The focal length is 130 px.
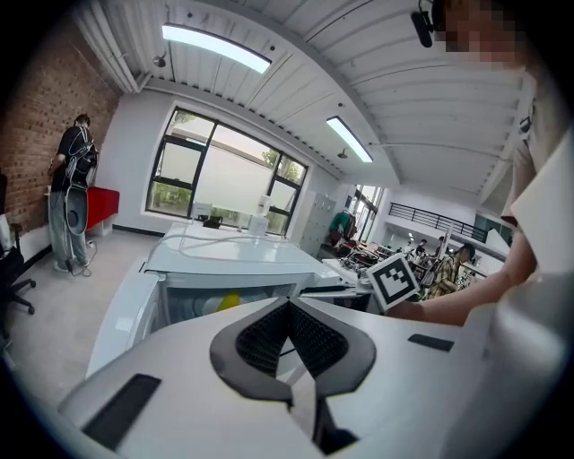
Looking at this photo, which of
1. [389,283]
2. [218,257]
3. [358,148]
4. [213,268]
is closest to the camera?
[389,283]

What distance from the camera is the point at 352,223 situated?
445.9cm

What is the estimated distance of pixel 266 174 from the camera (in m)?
3.21

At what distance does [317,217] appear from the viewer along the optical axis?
11.823 ft

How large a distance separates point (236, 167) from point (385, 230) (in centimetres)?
710.4

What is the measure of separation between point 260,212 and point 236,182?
3.077 ft

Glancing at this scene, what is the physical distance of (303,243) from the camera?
363.6 cm

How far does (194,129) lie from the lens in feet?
6.78

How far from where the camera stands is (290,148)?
9.784 feet

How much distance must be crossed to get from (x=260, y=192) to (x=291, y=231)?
55.35 inches

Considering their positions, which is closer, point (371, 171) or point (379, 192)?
point (371, 171)

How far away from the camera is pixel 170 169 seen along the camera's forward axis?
6.934 feet

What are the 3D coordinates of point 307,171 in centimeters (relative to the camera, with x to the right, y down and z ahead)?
(60.5, -173.2, 370.6)

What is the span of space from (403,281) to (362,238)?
258.14 inches

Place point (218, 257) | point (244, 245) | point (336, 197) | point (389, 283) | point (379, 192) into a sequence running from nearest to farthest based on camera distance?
point (389, 283) < point (218, 257) < point (244, 245) < point (336, 197) < point (379, 192)

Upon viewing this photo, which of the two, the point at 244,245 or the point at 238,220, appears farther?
the point at 238,220

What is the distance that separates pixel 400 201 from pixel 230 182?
719.0 centimetres

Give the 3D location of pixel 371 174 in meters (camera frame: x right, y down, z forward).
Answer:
(2.347, -1.573, 3.209)

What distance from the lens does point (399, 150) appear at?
181.2 centimetres

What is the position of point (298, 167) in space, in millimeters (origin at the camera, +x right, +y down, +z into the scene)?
(335, -1806, 3583)

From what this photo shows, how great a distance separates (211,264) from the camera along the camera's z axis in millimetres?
228

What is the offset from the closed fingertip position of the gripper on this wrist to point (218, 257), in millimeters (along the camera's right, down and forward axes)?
(-146, 0, 147)

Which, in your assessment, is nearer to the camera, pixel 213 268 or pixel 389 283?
pixel 389 283

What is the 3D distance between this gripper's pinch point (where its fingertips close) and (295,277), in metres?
0.22

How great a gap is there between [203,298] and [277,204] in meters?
3.45

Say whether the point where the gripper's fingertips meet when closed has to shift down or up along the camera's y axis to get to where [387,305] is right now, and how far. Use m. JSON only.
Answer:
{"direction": "down", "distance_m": 0.053}

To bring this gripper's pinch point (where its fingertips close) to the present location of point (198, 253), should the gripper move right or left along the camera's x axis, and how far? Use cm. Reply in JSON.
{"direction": "left", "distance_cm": 18.3}
